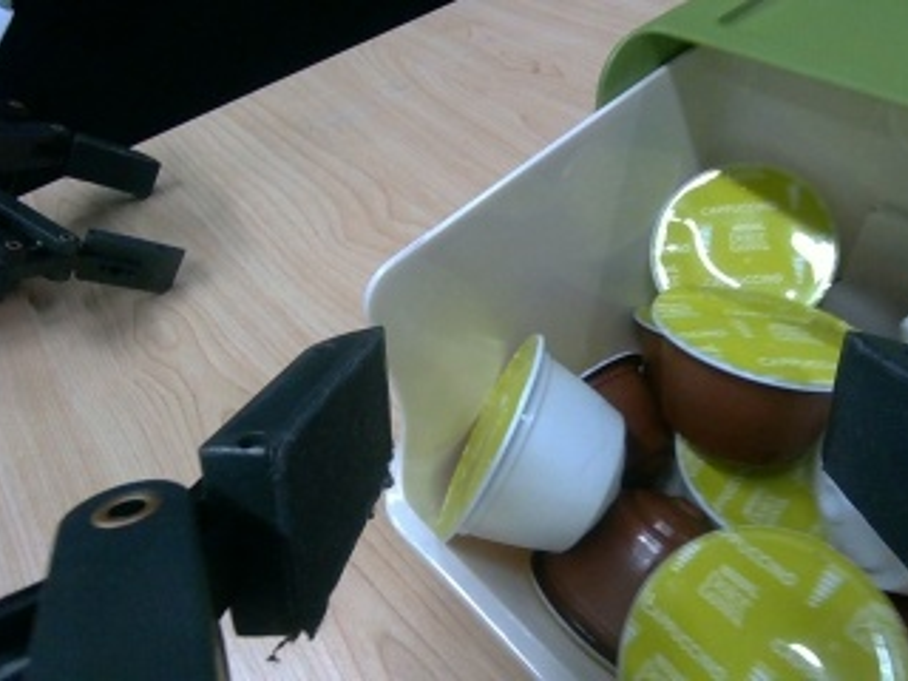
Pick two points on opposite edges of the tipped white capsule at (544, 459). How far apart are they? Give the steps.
True span ≈ 4.0 cm
Edges: (503, 543), (584, 380)
Span in pixels = √((584 − 503)² + (543 − 380)²) = 182 px
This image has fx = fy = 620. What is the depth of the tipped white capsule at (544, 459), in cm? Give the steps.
Depth = focal length × true span / span in pixels = 620 × 4.0 / 182 = 13.6 cm
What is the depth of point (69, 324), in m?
0.289
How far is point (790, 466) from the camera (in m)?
0.155
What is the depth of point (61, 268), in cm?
25.7
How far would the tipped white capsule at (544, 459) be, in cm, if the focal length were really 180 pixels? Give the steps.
Depth = focal length × true span / span in pixels = 180 × 4.0 / 182 = 4.0 cm
